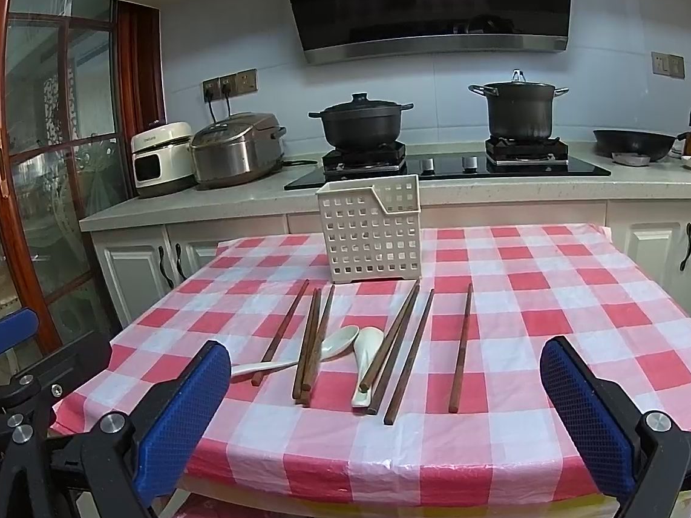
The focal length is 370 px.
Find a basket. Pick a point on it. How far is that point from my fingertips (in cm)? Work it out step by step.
Where the fingertips would meet: at (389, 342), depth ≈ 12.9 cm
Basket: at (368, 218), depth ≈ 54.3 cm
Forward = object depth - fingertip depth = 54.3 - 12.9 = 41.4 cm
Right of the fingertips ≈ -2.6 cm
Down from the fingertips ≈ -6.8 cm
Total distance = √(forward² + right² + down²) = √(41.4² + (-2.6)² + (-6.8)²) = 42.0 cm
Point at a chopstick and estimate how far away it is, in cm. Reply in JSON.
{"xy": [408, 362], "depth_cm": 37.7}
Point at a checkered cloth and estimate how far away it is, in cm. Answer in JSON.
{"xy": [550, 280], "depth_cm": 52.0}
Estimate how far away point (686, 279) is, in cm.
77.3
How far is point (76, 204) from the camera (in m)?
1.075
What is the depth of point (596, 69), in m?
1.140
